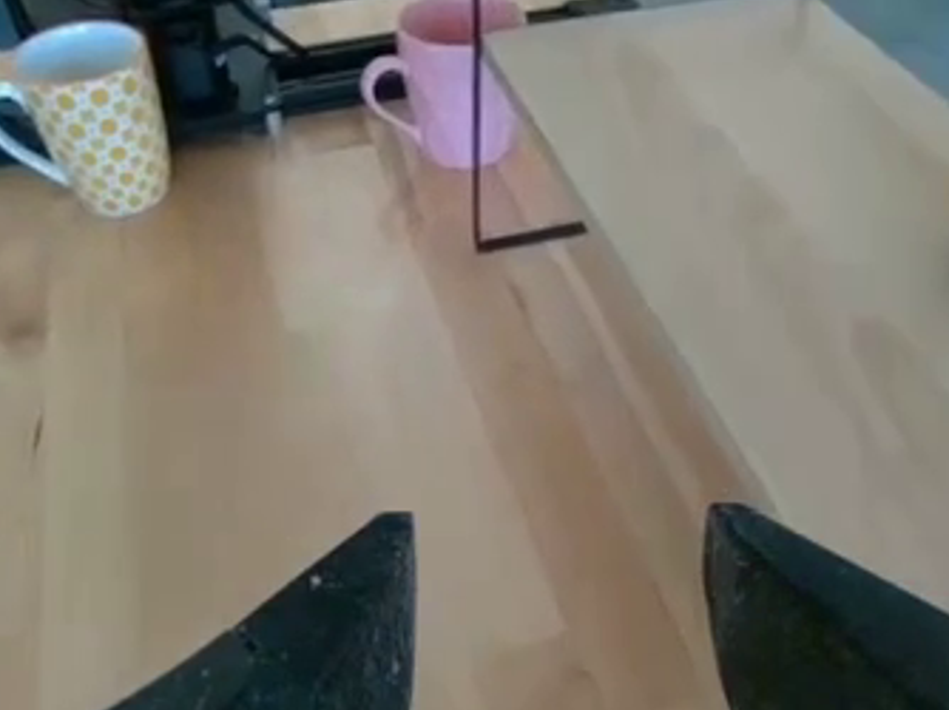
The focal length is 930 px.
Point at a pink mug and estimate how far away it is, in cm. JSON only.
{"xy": [430, 58], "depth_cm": 61.1}
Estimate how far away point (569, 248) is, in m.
0.609
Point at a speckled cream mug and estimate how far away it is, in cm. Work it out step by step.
Position in the image: (83, 78)
Opposite edges: (50, 28), (96, 210)
Span in pixels = sqrt((96 - 50)^2 + (210 - 28)^2) = 188 px
True span: about 12.0 cm
Distance = focal length * true span / span in pixels = 930 * 12.0 / 188 = 59.4 cm
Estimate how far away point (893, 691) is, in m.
0.065
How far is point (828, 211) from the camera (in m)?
0.388
